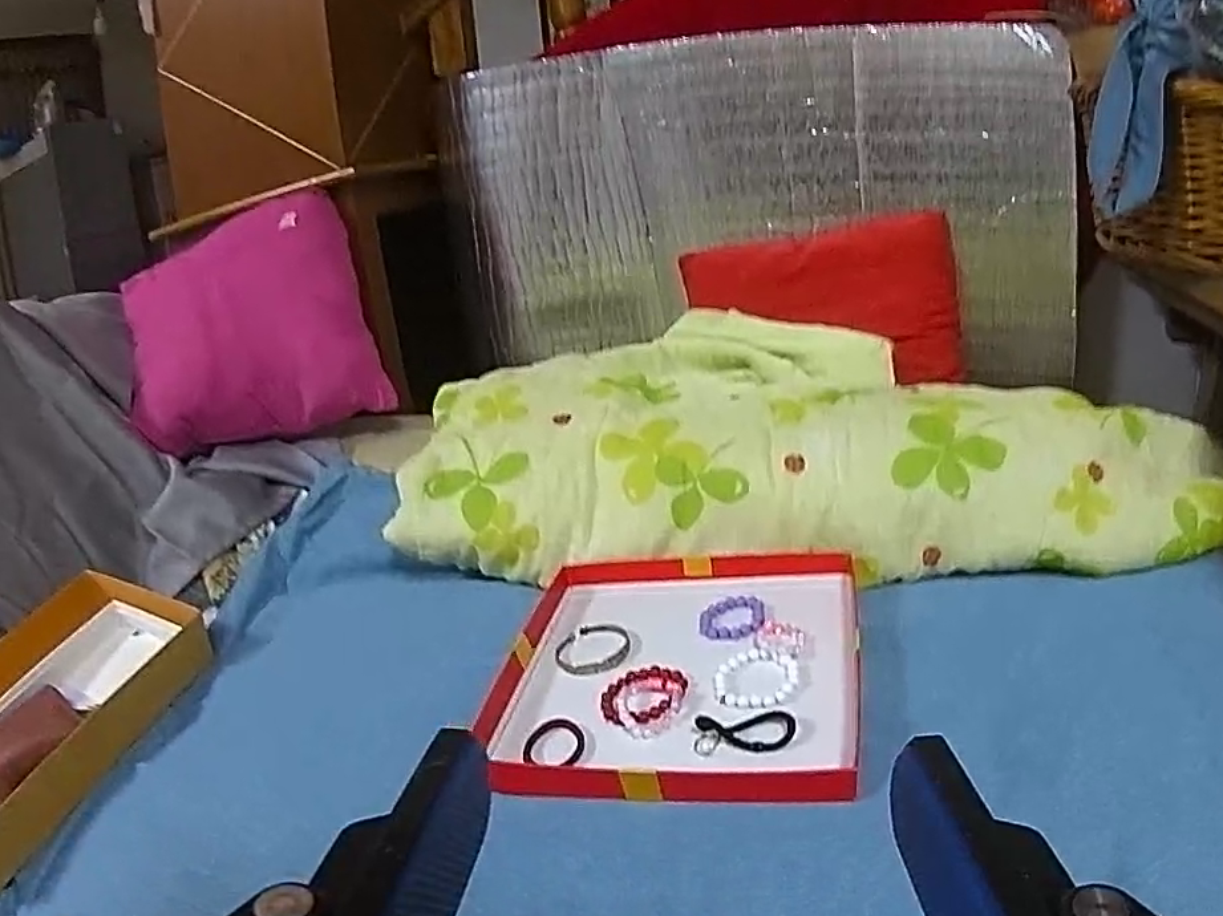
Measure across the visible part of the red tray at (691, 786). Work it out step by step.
True span: about 27.9 cm
Edges: (495, 678), (859, 678)
Span in pixels = 859 - 495 = 364 px
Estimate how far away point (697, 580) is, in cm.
73.6
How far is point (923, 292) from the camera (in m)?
1.122
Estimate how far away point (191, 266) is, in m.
1.018
